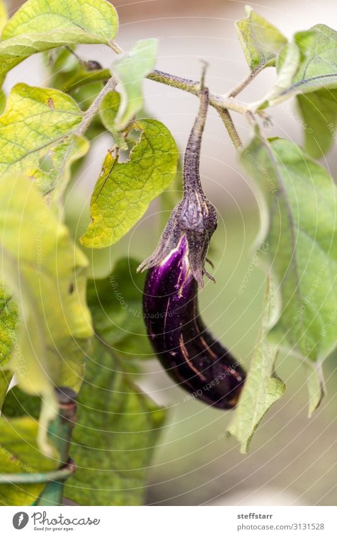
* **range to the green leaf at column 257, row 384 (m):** 0.454
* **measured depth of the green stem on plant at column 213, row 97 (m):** 0.458
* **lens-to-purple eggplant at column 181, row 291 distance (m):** 0.478
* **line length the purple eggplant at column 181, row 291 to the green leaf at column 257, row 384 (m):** 0.069
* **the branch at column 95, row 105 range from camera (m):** 0.446
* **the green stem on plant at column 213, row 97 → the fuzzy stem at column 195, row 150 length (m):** 0.040
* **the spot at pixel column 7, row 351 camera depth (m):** 0.479
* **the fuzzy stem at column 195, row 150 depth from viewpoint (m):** 0.437
